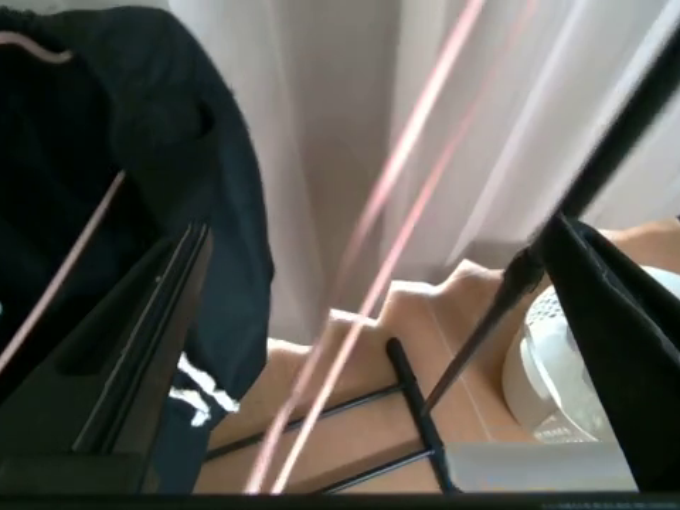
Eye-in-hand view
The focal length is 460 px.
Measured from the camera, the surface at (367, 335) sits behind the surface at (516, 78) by 25 in.
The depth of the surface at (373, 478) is 44 in.
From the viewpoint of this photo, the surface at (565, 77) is 28 in away.
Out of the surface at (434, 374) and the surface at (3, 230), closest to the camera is the surface at (3, 230).
